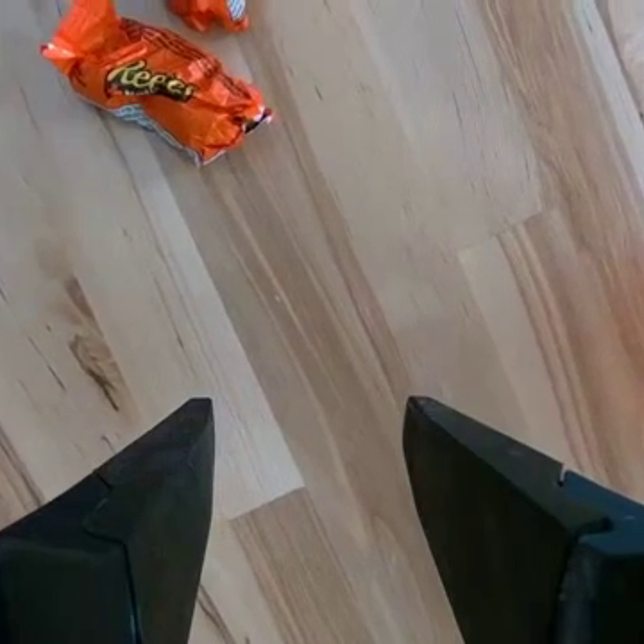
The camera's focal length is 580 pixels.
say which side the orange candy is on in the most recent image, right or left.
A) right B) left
B)
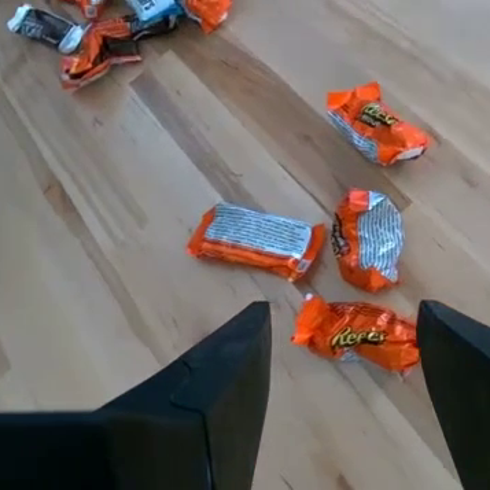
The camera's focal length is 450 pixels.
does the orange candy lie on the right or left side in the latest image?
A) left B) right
B)
